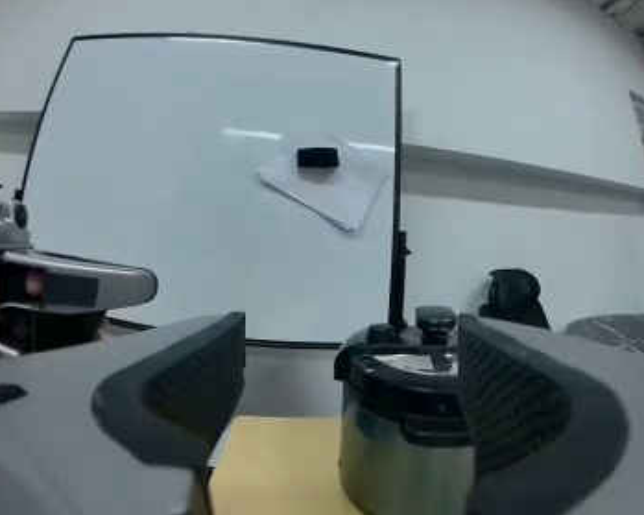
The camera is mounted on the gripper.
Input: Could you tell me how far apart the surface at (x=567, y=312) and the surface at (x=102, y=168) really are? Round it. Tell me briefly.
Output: My estimate is 2.02 metres.
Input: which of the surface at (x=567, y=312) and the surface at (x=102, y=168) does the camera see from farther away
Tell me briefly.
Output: The surface at (x=567, y=312) is further away.
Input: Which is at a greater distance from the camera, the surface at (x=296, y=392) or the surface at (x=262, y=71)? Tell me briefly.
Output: The surface at (x=296, y=392), it's more distant.
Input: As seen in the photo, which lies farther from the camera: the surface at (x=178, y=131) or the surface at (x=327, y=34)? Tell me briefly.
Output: It's the surface at (x=327, y=34).
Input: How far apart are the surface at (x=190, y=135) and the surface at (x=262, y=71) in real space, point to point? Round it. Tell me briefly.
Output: Around 0.28 metres.
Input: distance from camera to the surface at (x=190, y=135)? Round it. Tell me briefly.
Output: 0.68 metres, roughly.
